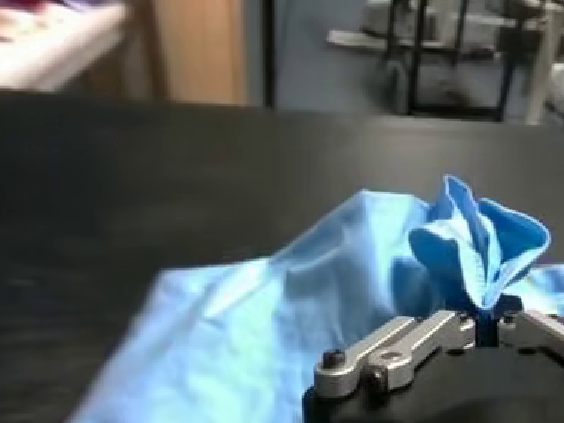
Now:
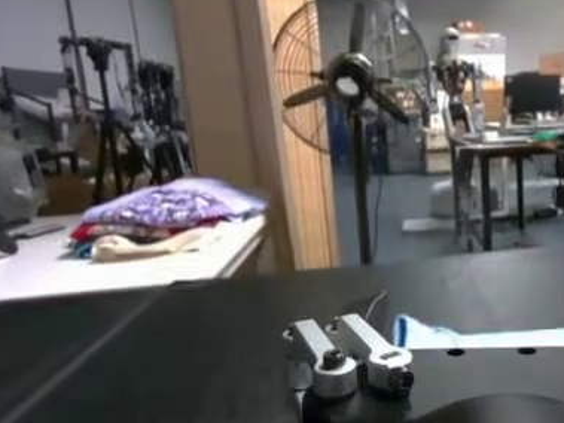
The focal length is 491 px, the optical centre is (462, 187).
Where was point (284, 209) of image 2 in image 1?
[152, 1]
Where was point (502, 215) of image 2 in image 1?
[436, 46]
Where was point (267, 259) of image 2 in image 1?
[136, 63]
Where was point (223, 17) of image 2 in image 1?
out of view
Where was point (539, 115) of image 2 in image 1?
out of view
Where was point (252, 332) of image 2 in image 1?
[41, 183]
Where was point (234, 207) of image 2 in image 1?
out of view
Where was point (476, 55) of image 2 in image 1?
out of view
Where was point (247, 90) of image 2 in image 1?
out of view
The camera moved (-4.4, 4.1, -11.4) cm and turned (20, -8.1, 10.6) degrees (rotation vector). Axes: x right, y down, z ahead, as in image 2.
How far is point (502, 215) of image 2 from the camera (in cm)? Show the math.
In image 1: (436, 46)
Lens distortion: small
Corrected for the turn = (436, 46) rotated by (-20, 8.1, -10.6) degrees = (497, 221)
Parallax in y = 221 - 215 = 6 px, too small to triangulate
Depth by eye ~ 391.1 cm
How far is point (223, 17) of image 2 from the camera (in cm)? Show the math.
In image 1: out of view, so can't triangulate
Depth by eye ~ 145.5 cm
